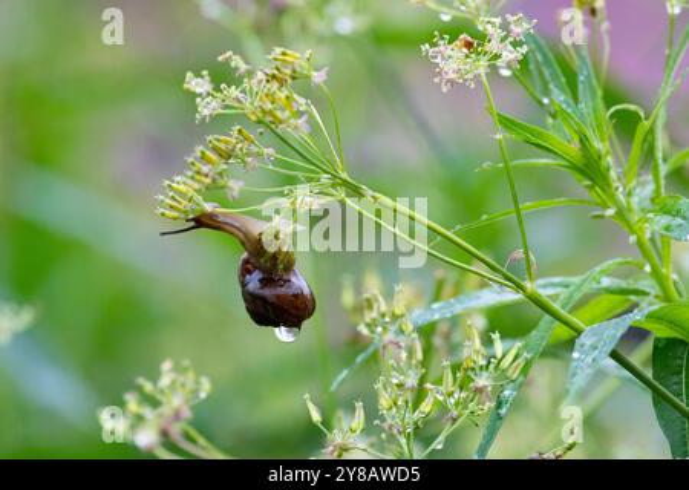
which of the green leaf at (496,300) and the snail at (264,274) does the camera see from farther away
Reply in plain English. From the camera's viewpoint, the farther of the green leaf at (496,300) and the snail at (264,274) is the green leaf.
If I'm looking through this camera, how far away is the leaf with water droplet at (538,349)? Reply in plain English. The leaf with water droplet at (538,349) is at a depth of 13.1 in.
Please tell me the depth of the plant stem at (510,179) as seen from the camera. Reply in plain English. The camera sees the plant stem at (510,179) at a depth of 12.2 in.
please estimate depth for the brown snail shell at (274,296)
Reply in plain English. The distance from the camera to the brown snail shell at (274,296) is 12.5 in.
